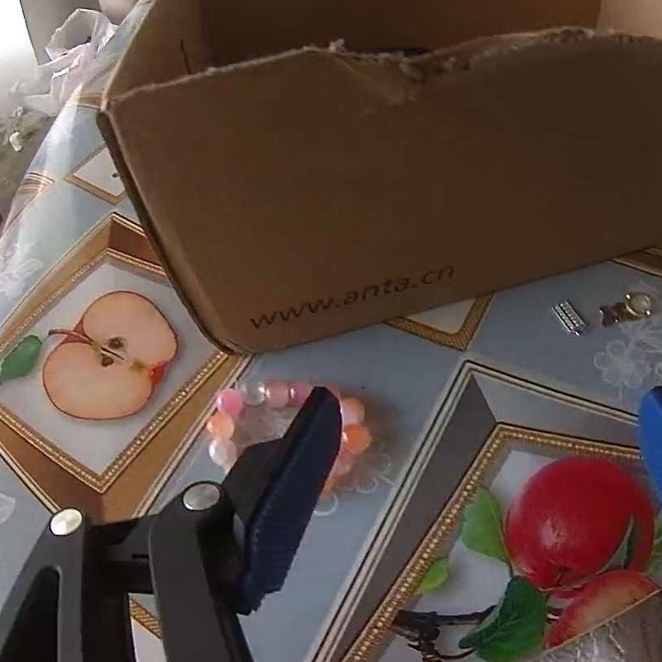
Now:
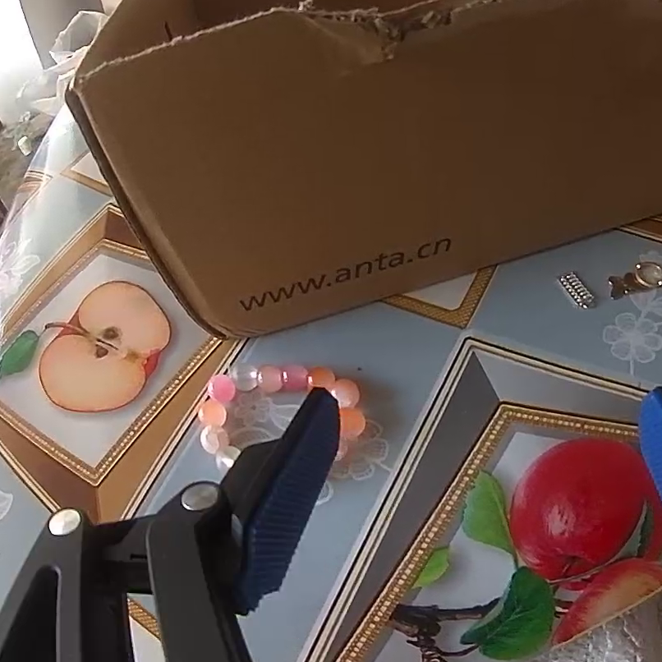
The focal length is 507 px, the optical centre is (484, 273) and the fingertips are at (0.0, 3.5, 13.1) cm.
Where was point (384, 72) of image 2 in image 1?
[406, 112]
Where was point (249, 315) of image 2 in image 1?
[258, 333]
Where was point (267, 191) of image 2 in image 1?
[292, 216]
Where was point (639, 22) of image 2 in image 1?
[643, 70]
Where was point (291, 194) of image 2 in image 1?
[314, 220]
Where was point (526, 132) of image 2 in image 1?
[534, 170]
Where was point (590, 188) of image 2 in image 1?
[587, 222]
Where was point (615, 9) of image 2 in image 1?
[622, 59]
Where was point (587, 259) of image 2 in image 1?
[580, 288]
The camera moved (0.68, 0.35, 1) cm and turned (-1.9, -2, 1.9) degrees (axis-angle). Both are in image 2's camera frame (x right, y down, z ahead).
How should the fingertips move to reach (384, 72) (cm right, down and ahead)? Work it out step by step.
Match in image 1: (406, 112)
Lens distortion: noticeable, but triangulation still works here
Without the rotation = (406, 112) rotated by (1.9, 2, -1.9) degrees = (418, 97)
Disparity in x = 418 − 384 = 34 px
Pixels from centre = 418 − 484 = -66 px
Depth = (focal length × move right − pixels from centre × move ahead) ÷ disparity = (507 × 0.68 − (-66) × 1) ÷ 34 = (344.76 − (-66)) ÷ 34 = 410.76 ÷ 34 = 12.1 cm
Right of the camera ≈ -2.5 cm
Down from the camera ≈ -5.1 cm
Offset = (right, down, depth) − fingertips = (-2.5, -5.1, 12.1) − (0.0, 3.5, 13.1) = (-2.5, -8.6, -1.0) cm
Between the fingers? no
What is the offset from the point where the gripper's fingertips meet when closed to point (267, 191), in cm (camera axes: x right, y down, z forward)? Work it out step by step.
Match in image 1: (292, 216)
Lens distortion: too large to triangulate
Depth ≈ 12.5 cm
Right of the camera ≈ -5.8 cm
Down from the camera ≈ -2.2 cm
Offset = (right, down, depth) − fingertips = (-5.8, -2.2, 12.5) − (0.0, 3.5, 13.1) = (-5.8, -5.7, -0.6) cm
Between the fingers? no
